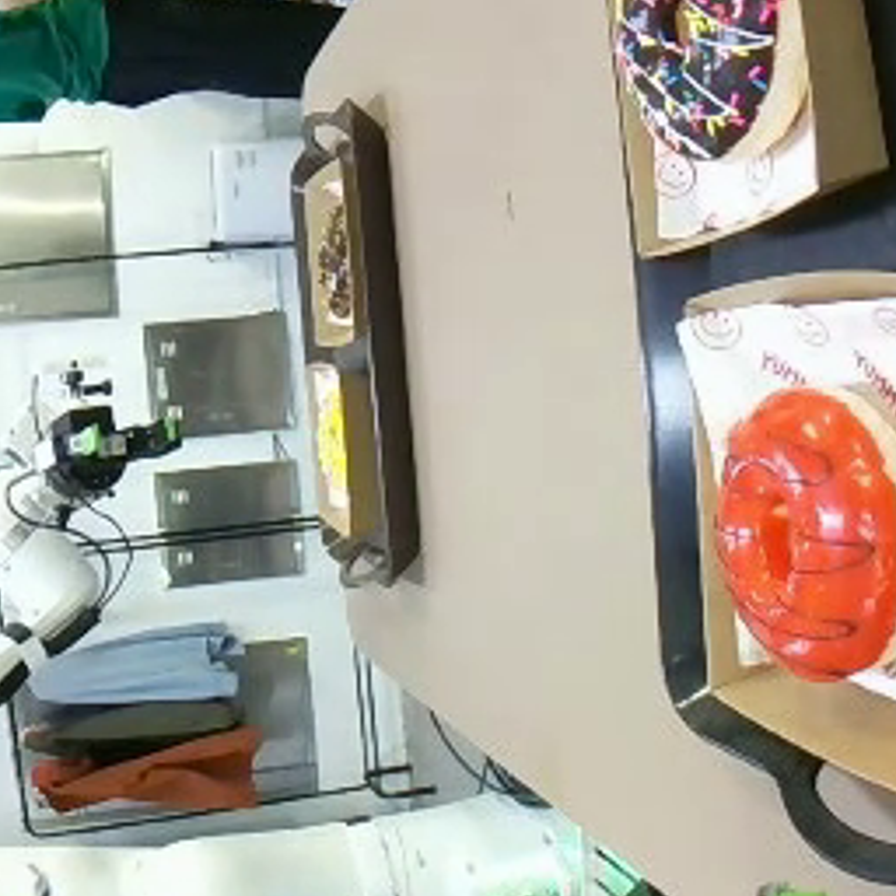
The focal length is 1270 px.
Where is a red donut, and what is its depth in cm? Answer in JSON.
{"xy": [820, 509], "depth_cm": 35.1}
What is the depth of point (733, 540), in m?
0.40
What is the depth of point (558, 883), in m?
1.11
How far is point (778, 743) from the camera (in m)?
0.43
